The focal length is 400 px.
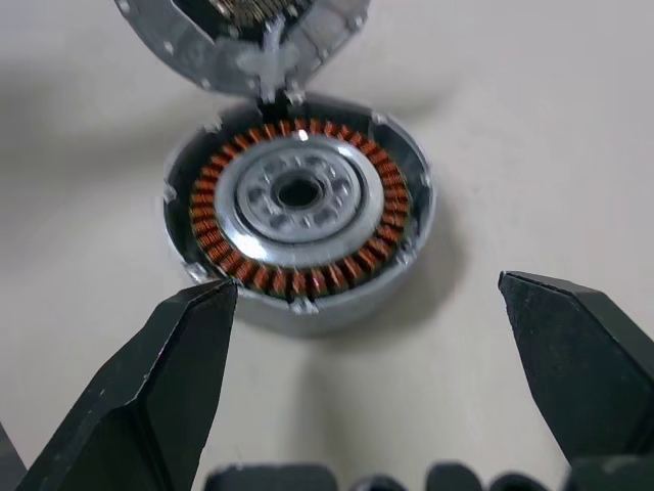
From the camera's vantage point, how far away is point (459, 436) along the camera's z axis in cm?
12.4

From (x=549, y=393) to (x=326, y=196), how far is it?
91 millimetres

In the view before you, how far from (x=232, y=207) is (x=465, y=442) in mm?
108

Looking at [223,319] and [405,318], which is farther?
[405,318]

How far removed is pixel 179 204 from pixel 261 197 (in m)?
0.030

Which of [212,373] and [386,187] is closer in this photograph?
[212,373]

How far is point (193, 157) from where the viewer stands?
0.153 metres

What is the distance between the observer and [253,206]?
0.472ft

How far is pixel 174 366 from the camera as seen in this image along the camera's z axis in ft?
0.218

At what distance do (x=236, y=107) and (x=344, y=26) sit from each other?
0.053 m

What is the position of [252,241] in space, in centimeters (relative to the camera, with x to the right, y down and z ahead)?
(-2.4, -0.1, 13.7)

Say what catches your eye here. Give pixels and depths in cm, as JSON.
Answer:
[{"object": "housing", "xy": [298, 210], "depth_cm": 14.3}]

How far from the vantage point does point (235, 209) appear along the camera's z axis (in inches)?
5.65

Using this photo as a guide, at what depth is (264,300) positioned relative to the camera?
0.416 ft

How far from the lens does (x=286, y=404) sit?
0.130m

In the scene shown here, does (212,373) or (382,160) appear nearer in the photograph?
(212,373)

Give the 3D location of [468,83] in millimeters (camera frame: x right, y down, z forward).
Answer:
(78, -88, 219)

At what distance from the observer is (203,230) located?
142mm
